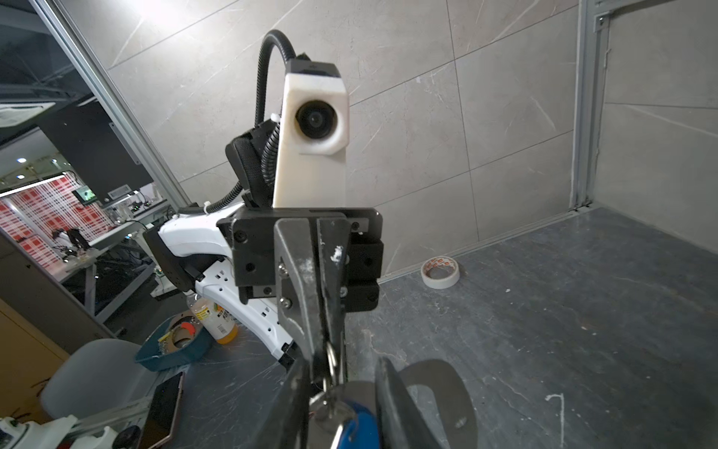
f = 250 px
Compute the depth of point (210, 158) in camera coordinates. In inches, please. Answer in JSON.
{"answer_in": 25.0}
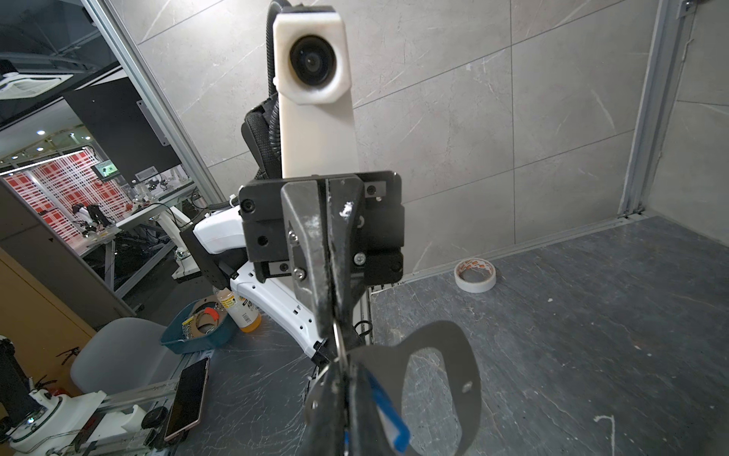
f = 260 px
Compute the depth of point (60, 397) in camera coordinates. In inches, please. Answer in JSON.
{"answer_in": 25.1}
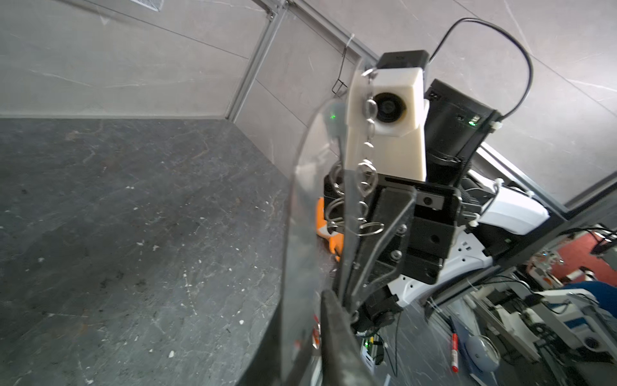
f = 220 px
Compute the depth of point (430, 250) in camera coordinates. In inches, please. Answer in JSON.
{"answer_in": 6.7}
